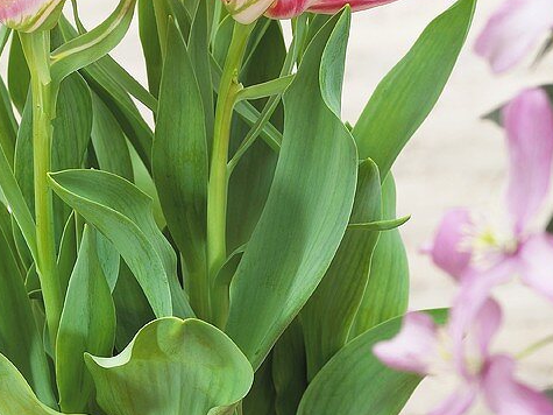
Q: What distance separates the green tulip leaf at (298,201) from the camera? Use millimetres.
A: ~1059 millimetres.
